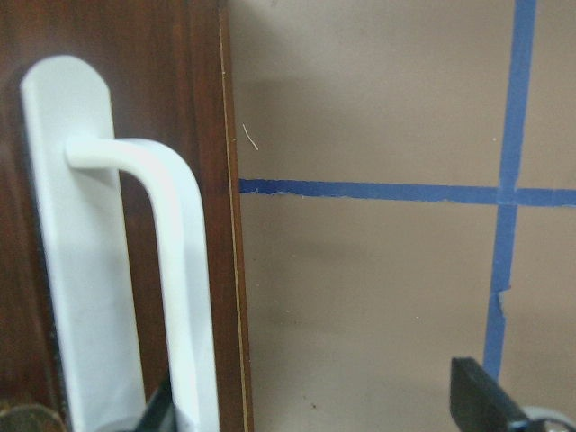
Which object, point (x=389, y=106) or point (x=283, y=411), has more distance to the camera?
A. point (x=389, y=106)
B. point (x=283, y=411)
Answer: B. point (x=283, y=411)
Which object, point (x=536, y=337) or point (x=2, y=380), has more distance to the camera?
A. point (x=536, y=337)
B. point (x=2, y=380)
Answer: A. point (x=536, y=337)
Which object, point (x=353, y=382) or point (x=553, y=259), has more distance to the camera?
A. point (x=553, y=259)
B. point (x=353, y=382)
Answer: B. point (x=353, y=382)
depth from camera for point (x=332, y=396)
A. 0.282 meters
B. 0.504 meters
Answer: A. 0.282 meters
